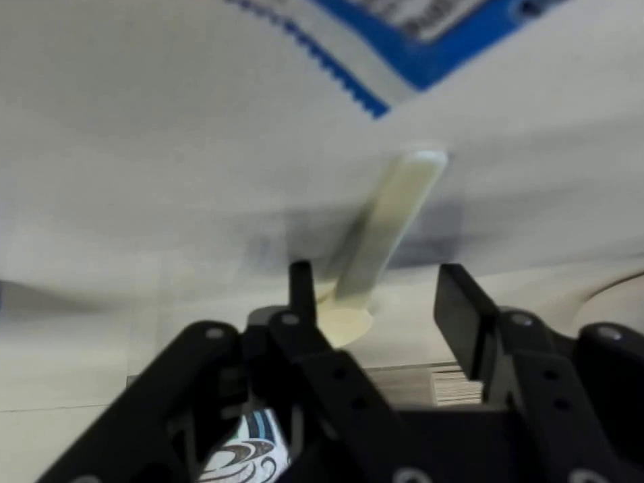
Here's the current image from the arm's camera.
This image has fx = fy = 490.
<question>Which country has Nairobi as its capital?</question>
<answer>Kenya</answer>
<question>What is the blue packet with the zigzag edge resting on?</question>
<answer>It is lying on a pale, whitish surface.</answer>
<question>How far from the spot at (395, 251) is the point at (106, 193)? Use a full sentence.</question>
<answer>The spot at (395, 251) lies at a distance from the point at (106, 193) of about 0.090 m.</answer>
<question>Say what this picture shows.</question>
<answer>It shows your black gripper over a pale, flat utensil that looks like a plastic spoon, with part of a blue and white packet nearby.</answer>
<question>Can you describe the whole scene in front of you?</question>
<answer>Your black gripper fingers reach in from the bottom of a slightly blurry view, with a cream utensil that looks like a spoon between them. The surface around it is pale and whitish, with soft shadows and part of a blue and white packet at the top. Near the bottom, something printed with dark swirls on white is partly hidden behind the gripper.</answer>
